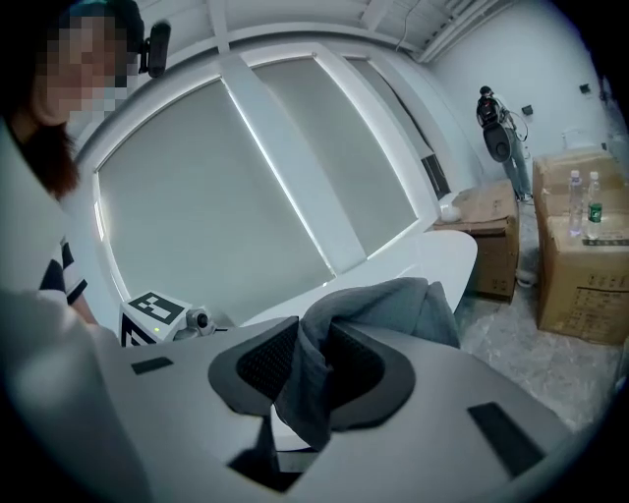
i need the depth for the spot at (200, 304)
Use inches.
33.7 inches
Distance of the spot at (200, 304) relative to the spot at (371, 170) in inches?
64.7 inches
Tell me the distance between the camera and the spot at (324, 321). Use inches.
3.9 inches
Find out if the spot at (273, 180) is farther than 80 inches from the camera
Return a boolean.
False
From where this photo was taken, how far away is the spot at (371, 170) in inches?
43.3 inches
Need depth of the spot at (384, 243) from the camera. Use inches.
44.8 inches
